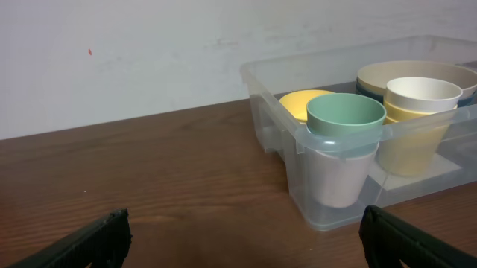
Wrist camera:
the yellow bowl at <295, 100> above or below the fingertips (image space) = above
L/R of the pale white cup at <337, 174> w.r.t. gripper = right
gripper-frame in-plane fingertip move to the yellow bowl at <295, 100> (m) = right: 0.098 / down: 0.062
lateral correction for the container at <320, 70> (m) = right: 0.149
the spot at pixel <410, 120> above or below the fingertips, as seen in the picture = above
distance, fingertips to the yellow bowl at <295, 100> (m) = 0.361
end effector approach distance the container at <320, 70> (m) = 0.383
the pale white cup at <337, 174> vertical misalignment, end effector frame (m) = down: 0.065
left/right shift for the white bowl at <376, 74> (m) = right: 0.249
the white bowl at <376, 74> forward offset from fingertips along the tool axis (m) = 0.372
